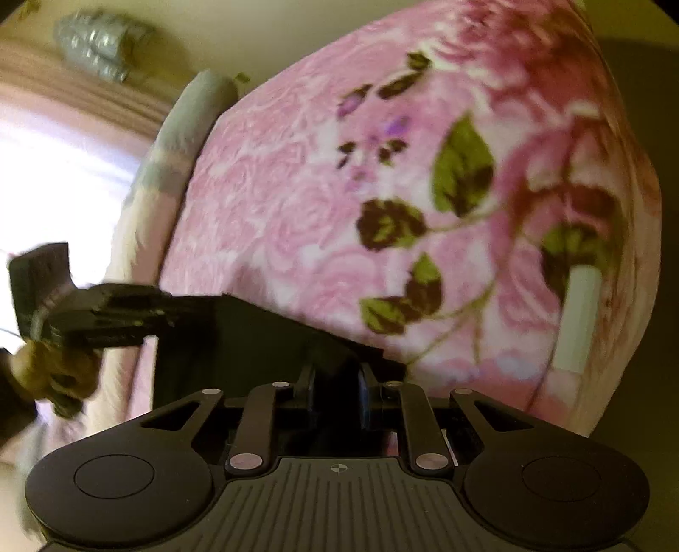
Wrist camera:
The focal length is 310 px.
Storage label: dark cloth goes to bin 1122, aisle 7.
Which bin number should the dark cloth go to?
Bin 1122.
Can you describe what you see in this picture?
A black gripper is at a piece of dark cloth on a pink, rose-patterned fabric surface, with another black mechanical arm reaching in from the left.
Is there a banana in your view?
No, there is no banana in view.
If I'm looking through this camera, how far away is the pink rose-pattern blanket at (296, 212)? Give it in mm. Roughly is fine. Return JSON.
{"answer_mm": 297}
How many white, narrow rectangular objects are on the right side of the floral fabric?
Just one.
